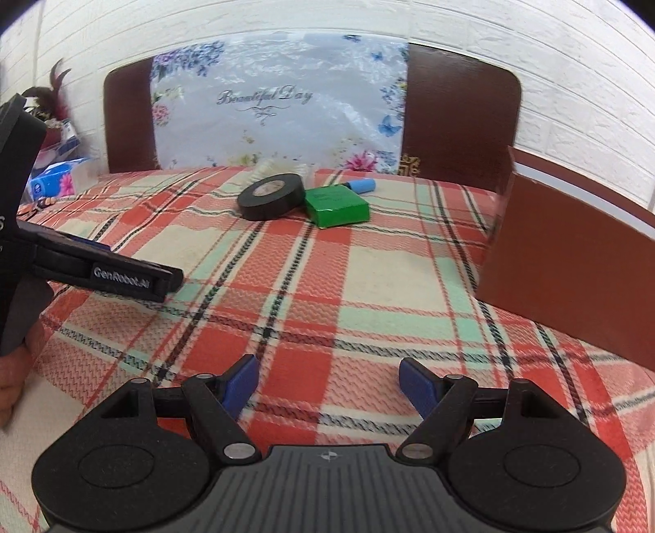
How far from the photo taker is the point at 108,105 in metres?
0.413

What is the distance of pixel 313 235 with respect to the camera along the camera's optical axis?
268 millimetres

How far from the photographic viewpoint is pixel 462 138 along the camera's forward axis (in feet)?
1.346

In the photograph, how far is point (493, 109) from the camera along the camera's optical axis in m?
0.372

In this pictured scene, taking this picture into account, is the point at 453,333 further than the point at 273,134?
No

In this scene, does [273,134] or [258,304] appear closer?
[258,304]

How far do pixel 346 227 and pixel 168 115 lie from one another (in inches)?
16.79

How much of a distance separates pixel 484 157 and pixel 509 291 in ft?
1.109

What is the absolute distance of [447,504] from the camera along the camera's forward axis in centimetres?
4.0

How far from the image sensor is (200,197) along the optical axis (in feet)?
1.109

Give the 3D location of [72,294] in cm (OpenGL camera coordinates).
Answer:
(-21.1, -0.3, -18.0)

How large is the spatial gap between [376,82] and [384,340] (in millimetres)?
405

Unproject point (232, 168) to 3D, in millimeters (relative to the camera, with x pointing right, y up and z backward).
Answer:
(-158, 194, -439)

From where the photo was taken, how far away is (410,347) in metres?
0.168

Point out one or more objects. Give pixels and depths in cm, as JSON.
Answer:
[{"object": "green box", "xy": [337, 206], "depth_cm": 28.1}, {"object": "headboard", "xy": [459, 115], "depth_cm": 39.0}, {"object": "tape roll", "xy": [272, 196], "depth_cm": 28.1}, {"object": "bed", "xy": [369, 279], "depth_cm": 22.0}]

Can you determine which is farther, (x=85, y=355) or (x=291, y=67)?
(x=291, y=67)

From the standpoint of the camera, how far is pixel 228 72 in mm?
382

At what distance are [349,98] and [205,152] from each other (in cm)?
26.8
